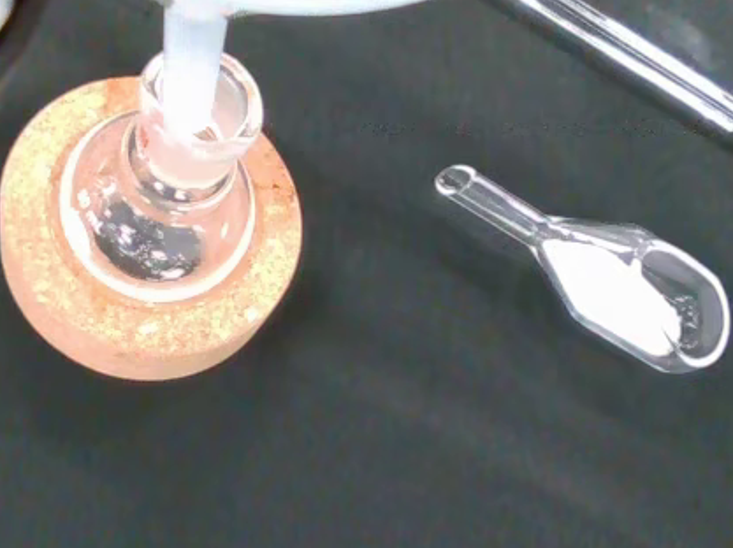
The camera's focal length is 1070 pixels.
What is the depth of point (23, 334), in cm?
29.7
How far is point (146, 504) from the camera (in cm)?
29.7
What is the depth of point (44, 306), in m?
0.277
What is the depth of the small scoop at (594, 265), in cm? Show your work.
Physical size ~ 10.7 cm
Edge pixels: (441, 173), (724, 343)
Apparent size = sqrt((724 - 441)**2 + (343 - 173)**2) = 330 px
Distance from the camera = focal length * physical size / apparent size = 1070 * 10.7 / 330 = 34.7 cm
